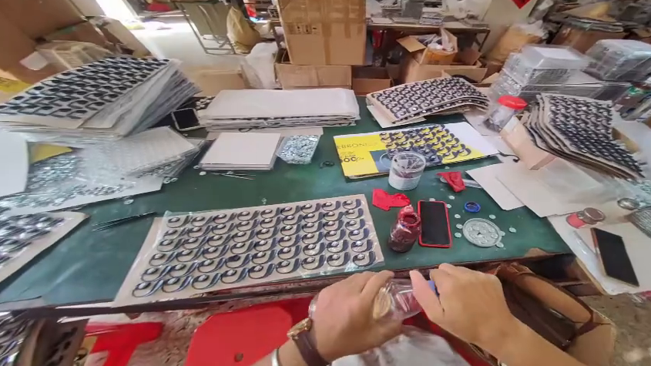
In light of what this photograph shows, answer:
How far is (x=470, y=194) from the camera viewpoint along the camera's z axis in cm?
66.9

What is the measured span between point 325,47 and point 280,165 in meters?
1.565

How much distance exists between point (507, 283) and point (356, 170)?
0.626 metres

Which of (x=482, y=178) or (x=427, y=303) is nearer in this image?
(x=427, y=303)

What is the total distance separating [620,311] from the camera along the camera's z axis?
3.511 feet

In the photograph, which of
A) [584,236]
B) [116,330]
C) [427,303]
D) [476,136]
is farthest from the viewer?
[116,330]

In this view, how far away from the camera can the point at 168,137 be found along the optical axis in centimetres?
89.5

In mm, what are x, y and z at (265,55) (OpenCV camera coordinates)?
(-521, -1512, 2167)

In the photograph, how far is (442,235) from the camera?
1.957 ft

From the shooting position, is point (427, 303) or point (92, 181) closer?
point (427, 303)

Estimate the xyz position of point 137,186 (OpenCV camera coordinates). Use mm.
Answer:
(-543, 6, 857)

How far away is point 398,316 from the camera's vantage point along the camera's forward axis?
0.331m

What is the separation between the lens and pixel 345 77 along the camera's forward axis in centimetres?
204.7

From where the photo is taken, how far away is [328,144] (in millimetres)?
885

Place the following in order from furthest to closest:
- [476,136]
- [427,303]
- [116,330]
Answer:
[116,330]
[476,136]
[427,303]

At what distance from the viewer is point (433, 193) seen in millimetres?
703

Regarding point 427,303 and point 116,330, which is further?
point 116,330

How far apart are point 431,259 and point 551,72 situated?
1095 mm

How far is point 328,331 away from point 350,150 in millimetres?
657

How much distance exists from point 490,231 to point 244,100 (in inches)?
42.17

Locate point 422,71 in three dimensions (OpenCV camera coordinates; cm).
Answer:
(88.3, -137.1, 197.2)

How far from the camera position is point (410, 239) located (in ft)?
1.632

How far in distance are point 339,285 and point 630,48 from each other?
1.612 metres
